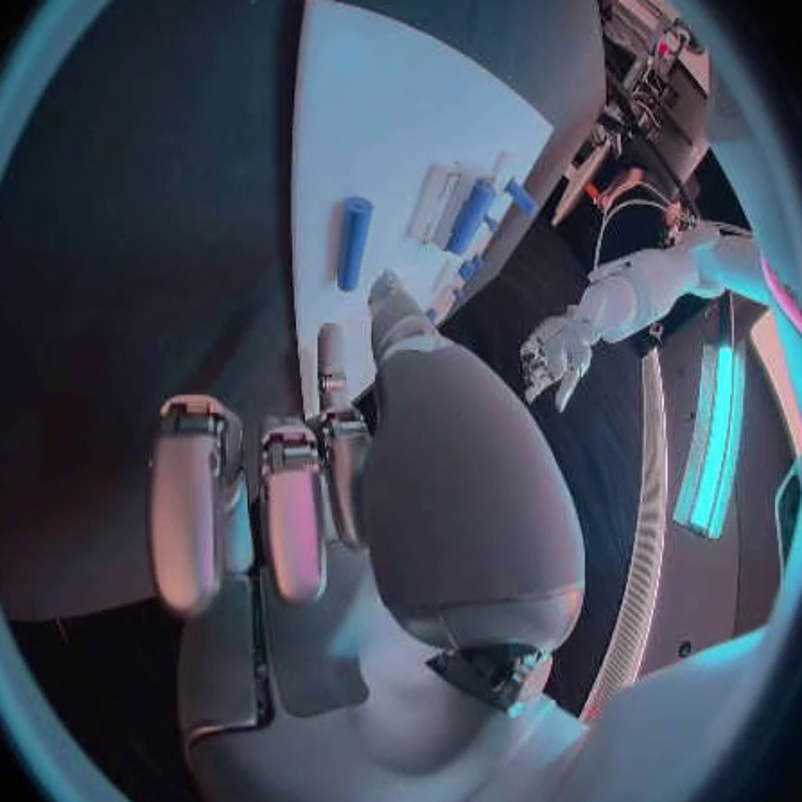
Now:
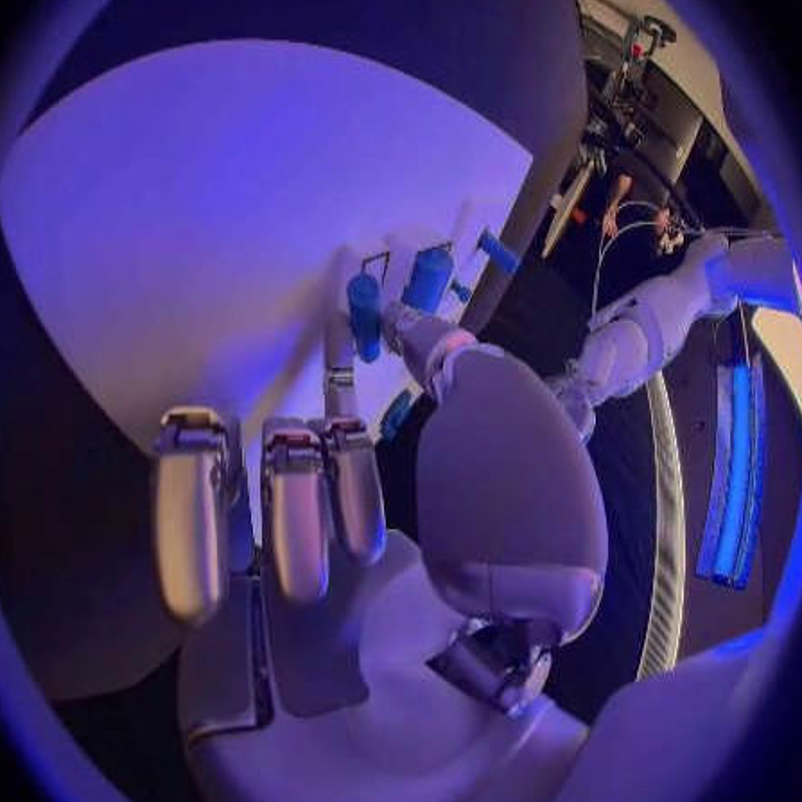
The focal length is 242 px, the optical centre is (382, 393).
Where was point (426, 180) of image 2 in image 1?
[482, 132]
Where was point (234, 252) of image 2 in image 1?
[391, 139]
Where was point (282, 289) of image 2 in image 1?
[401, 175]
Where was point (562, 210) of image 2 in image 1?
[575, 183]
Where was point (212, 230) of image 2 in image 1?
[387, 121]
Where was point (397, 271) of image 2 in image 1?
[462, 187]
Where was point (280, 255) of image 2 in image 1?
[408, 153]
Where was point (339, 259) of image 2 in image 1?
[430, 169]
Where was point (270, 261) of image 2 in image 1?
[402, 154]
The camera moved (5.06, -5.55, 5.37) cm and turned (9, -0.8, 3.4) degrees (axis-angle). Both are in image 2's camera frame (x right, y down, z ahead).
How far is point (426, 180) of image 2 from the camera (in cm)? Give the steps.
Same point in image 1: (482, 132)
Lens distortion: too large to triangulate
Estimated depth ≈ 11.7 cm
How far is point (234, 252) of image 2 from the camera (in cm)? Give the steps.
Same point in image 1: (391, 139)
Lens distortion: too large to triangulate
Estimated depth ≈ 6.8 cm
